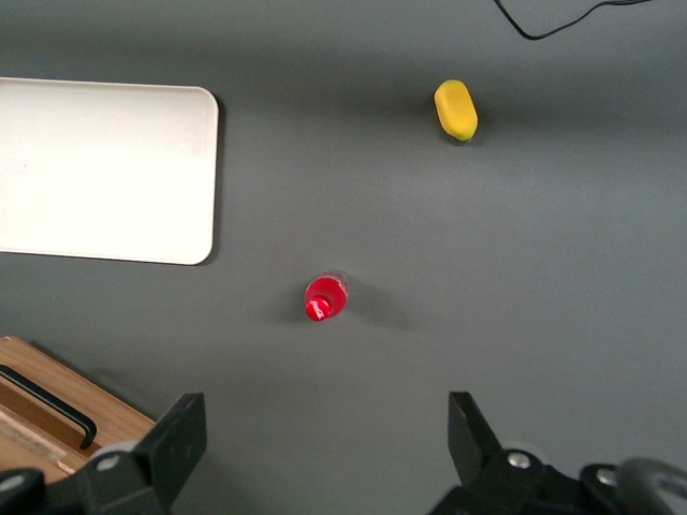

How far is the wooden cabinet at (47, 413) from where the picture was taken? 547 mm.
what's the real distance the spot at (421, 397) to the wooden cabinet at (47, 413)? 526 mm.
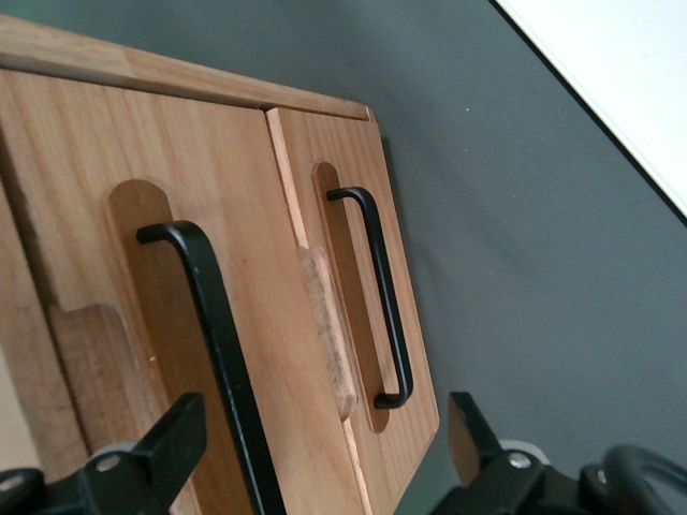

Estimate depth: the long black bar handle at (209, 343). 167 mm.
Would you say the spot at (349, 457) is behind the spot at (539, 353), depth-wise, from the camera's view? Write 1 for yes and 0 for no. 0
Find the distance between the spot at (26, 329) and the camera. 140 mm.
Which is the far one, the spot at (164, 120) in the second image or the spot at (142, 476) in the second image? The spot at (164, 120) in the second image.
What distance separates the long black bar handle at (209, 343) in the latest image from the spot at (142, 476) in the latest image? 70 mm.
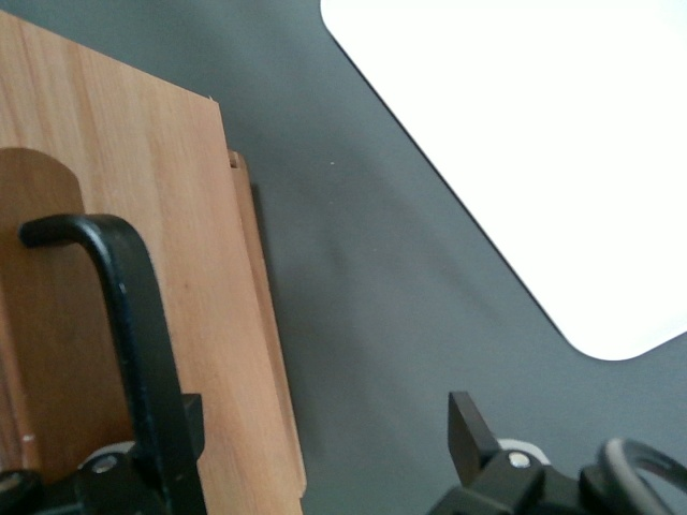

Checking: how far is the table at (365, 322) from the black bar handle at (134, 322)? 294 mm.
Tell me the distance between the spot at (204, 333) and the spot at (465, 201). 231 mm.
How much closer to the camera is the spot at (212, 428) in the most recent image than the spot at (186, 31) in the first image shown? 449 mm.
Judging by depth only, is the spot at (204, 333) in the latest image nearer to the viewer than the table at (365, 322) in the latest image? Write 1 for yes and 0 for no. 1
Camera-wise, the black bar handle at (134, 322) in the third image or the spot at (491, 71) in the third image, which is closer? The black bar handle at (134, 322) in the third image.
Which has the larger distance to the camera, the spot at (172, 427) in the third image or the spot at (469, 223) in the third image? The spot at (469, 223) in the third image.
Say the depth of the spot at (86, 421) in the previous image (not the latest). 157 mm.
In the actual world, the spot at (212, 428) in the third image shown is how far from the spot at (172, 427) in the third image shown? 80 mm.
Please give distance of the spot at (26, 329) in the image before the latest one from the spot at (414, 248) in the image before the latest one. 334 mm.
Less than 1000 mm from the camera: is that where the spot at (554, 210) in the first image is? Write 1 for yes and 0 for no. 1
